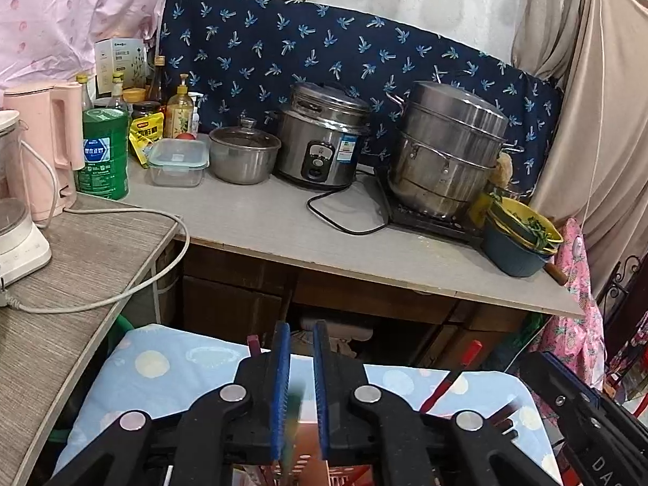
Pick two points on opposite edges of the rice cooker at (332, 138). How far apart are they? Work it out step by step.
True size ≈ 22.6 cm
Edge pixels: (278, 128), (362, 145)
Size in the image = √((362 - 278)² + (145 - 128)²) = 86 px
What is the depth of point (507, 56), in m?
0.932
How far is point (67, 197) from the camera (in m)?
0.508
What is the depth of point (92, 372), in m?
0.369
